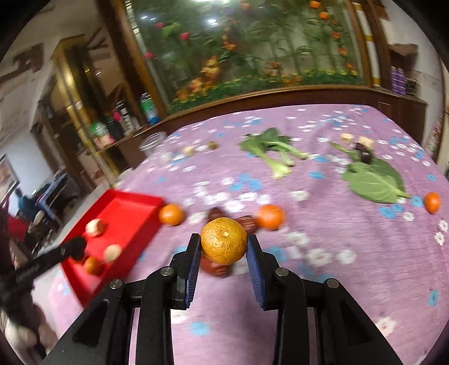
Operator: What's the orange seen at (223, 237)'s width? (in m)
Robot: About 0.030 m across.
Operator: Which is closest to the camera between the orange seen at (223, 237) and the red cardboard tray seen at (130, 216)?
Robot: Looks like the orange.
